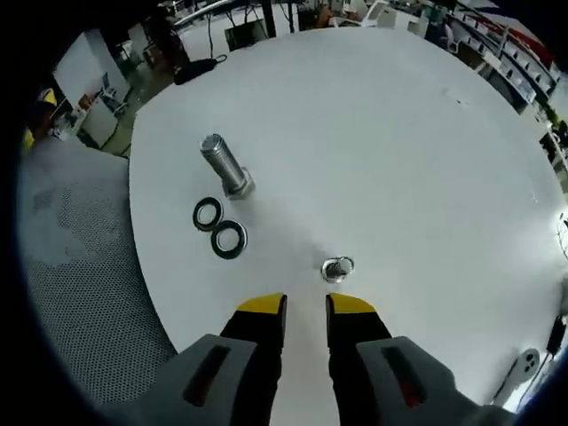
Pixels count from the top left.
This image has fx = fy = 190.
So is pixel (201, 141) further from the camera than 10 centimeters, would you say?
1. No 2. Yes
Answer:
2
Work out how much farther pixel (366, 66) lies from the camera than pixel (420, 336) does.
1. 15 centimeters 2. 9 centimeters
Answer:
1
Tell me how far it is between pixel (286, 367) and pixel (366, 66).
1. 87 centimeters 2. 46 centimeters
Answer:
2
